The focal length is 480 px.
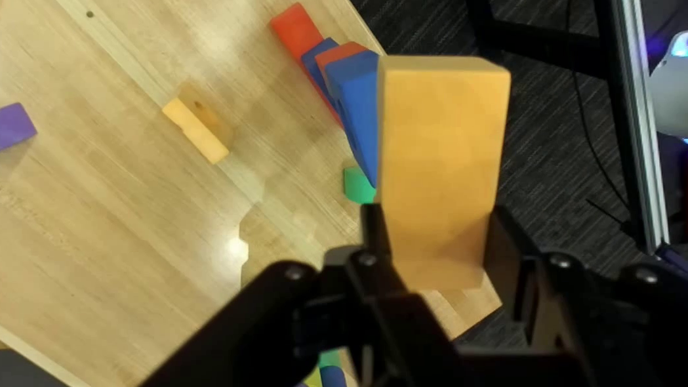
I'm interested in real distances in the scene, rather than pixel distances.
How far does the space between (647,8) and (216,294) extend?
0.734m

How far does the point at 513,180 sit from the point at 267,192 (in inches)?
53.49

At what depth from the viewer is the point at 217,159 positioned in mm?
494

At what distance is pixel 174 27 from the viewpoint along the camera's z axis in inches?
19.98

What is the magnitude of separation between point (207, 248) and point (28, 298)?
232 mm

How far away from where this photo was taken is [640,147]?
0.770 m

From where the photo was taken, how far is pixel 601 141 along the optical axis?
1749 mm

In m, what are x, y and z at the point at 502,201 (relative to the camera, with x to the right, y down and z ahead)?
(0.587, 0.030, 1.781)

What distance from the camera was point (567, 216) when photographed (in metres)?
1.862

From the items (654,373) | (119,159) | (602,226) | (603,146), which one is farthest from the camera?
(602,226)

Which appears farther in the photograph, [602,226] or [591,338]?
[602,226]

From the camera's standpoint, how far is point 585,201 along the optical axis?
72.67 inches

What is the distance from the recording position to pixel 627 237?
195.8 centimetres

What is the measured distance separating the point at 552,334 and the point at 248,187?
51.9 cm

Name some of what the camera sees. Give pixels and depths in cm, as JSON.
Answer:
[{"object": "orange holed block", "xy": [194, 130], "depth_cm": 48.0}]

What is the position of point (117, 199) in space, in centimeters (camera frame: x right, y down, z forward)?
(-27.1, 0.7, 57.9)

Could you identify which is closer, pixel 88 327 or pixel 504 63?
pixel 88 327

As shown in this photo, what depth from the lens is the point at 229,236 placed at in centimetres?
61.8
